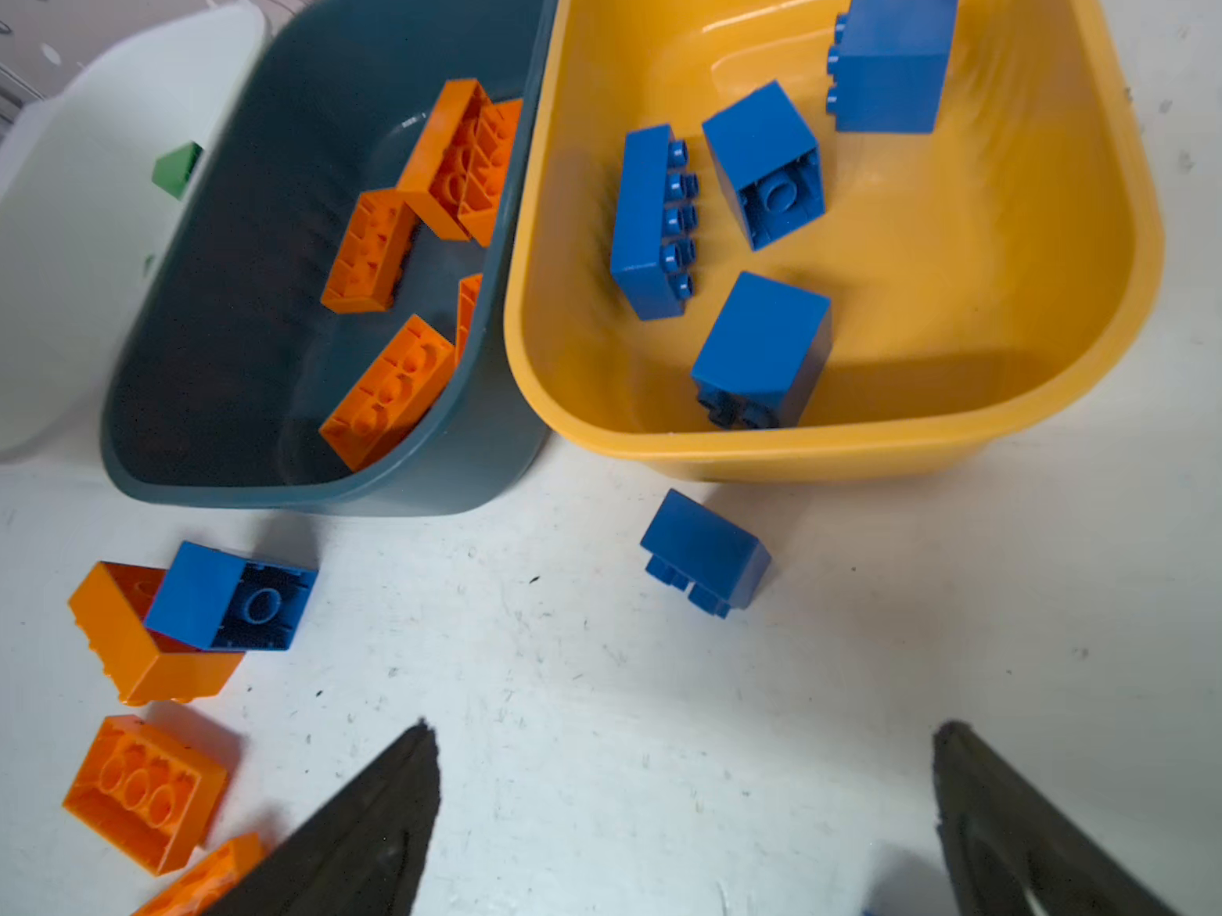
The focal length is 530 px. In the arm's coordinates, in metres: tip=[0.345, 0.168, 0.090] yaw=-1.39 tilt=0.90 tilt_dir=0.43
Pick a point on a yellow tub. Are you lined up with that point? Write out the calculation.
Yellow tub: at (996, 271)
Where the gripper would land if lowered vertically: (756, 719)
Gap right in the image ≈ 0.093 m
Gap up in the image ≈ 0.132 m
Image right, in the arm's axes = (cos(yaw), sin(yaw)) = (cos(-1.39), sin(-1.39)) = (0.180, -0.984)
Image up, in the arm's axes = (-sin(yaw), cos(yaw)) = (0.984, 0.180)
Move = gap right · image right + gap up · image up = 0.093 · (0.180, -0.984) + 0.132 · (0.984, 0.180) = (0.147, -0.068) m
New position = tip + move = (0.345, 0.168) + (0.147, -0.068) = (0.492, 0.100) m
Length of the move = √(0.147² + (-0.068)²) = 0.162 m
Lined up (within 0.02 m)? 0.162 ≥ 0.02, so no
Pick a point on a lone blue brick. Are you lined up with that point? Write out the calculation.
Lone blue brick: at (702, 552)
Where the gripper would land if lowered vertically: (756, 719)
Gap right in the image ≈ -0.008 m
Gap up in the image ≈ 0.042 m
Image right, in the arm's axes = (cos(yaw), sin(yaw)) = (cos(-1.39), sin(-1.39)) = (0.180, -0.984)
Image up, in the arm's axes = (-sin(yaw), cos(yaw)) = (0.984, 0.180)
Move = gap right · image right + gap up · image up = -0.008 · (0.180, -0.984) + 0.042 · (0.984, 0.180) = (0.040, 0.015) m
New position = tip + move = (0.345, 0.168) + (0.040, 0.015) = (0.385, 0.183) m
Length of the move = √(0.040² + 0.015²) = 0.043 m
Lined up (within 0.02 m)? 0.043 ≥ 0.02, so no
